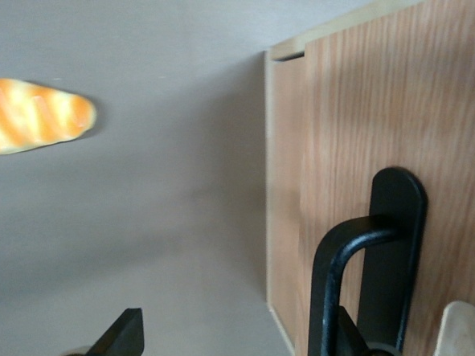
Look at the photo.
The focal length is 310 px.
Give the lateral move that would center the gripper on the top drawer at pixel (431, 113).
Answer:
Right by 8.4 centimeters.
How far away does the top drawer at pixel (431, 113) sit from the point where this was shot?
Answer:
About 12.7 centimeters.
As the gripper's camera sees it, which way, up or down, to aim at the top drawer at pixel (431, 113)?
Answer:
Up.
